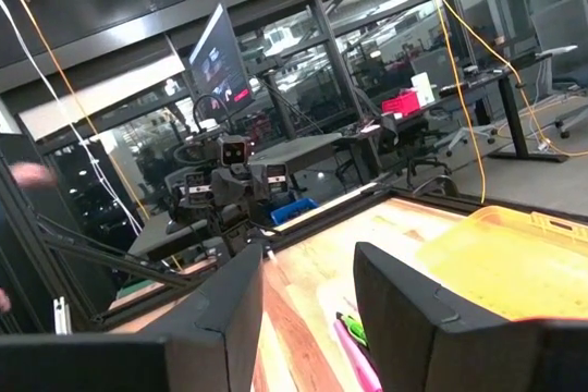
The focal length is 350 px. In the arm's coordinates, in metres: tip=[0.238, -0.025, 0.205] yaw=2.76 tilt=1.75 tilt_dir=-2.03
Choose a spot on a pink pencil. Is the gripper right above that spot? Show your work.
Pink pencil: at (347, 342)
Spot straight below the gripper: below the image
Gap right in the image ≈ -0.009 m
Gap up in the image ≈ 0.259 m
Image right, in the arm's axes = (cos(yaw), sin(yaw)) = (cos(2.76), sin(2.76)) = (-0.928, 0.372)
Image up, in the arm's axes = (-sin(yaw), cos(yaw)) = (-0.372, -0.928)
Move = gap right * image right + gap up * image up = -0.009 * (-0.928, 0.372) + 0.259 * (-0.372, -0.928) = (-0.088, -0.244) m
Target = tip + move = (0.238, -0.025) + (-0.088, -0.244) = (0.150, -0.269) m
Length of the move = sqrt((-0.088)^2 + (-0.244)^2) = 0.259 m
Lined up (within 0.02 m)? 0.259 >= 0.02, so no
